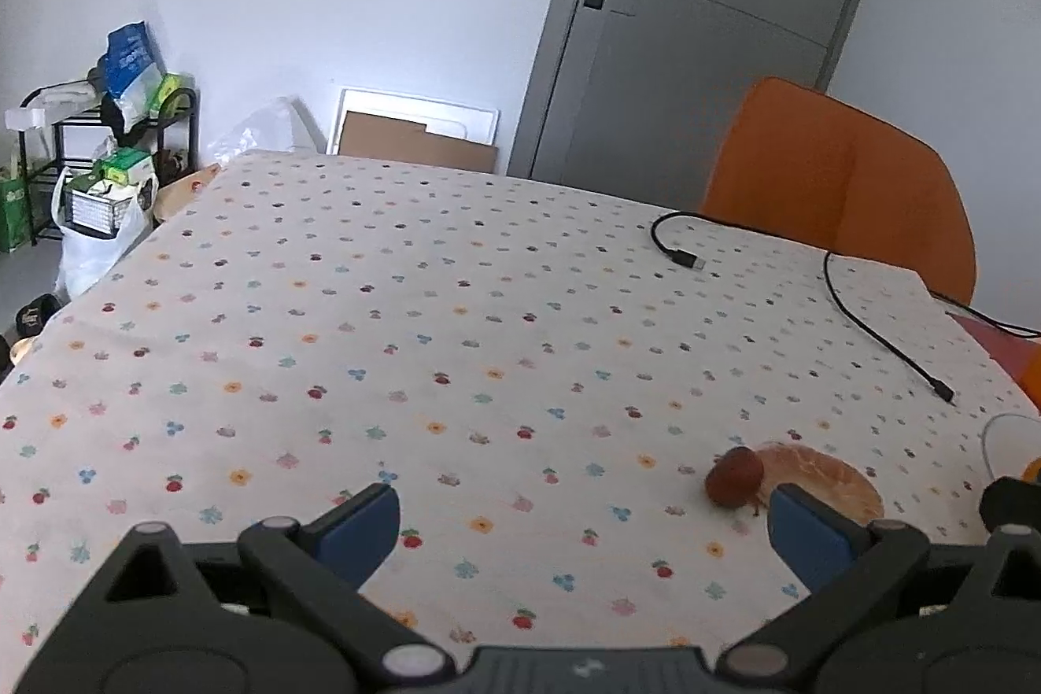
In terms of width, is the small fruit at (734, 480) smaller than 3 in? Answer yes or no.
Yes.
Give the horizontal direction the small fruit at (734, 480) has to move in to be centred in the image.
left
